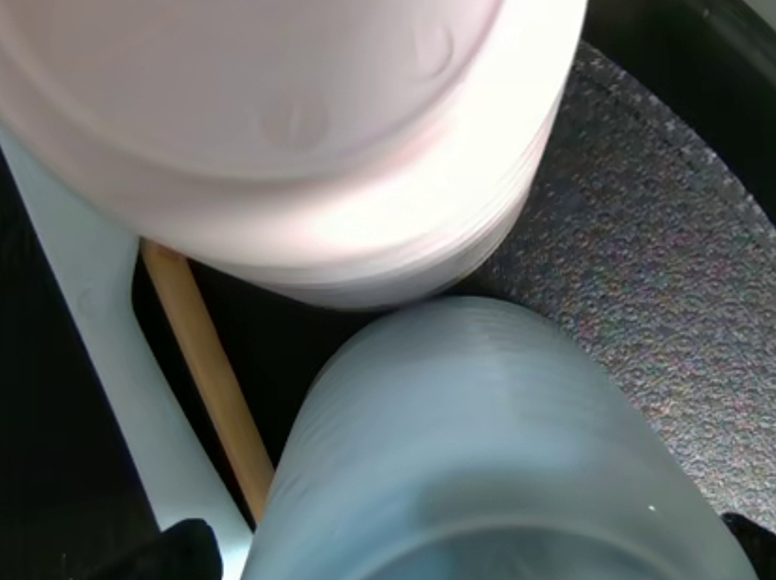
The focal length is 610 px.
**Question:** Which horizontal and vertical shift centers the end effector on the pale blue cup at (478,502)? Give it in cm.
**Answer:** Right 0.2 centimetres, up 3.3 centimetres

